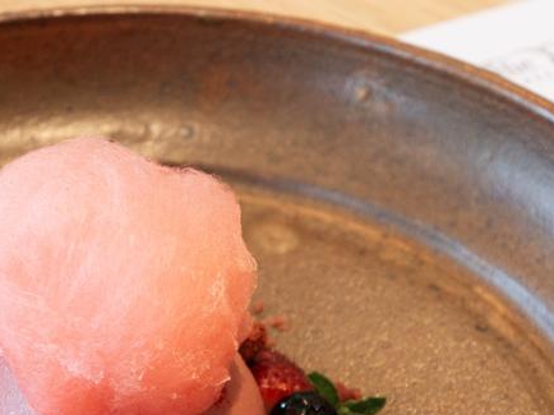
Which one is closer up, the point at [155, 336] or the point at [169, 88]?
point at [155, 336]
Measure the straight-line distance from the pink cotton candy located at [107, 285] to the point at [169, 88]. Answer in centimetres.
13.3
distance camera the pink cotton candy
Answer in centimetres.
36.4
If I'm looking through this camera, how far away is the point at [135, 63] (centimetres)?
48.3
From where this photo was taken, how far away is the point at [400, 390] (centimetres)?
43.5
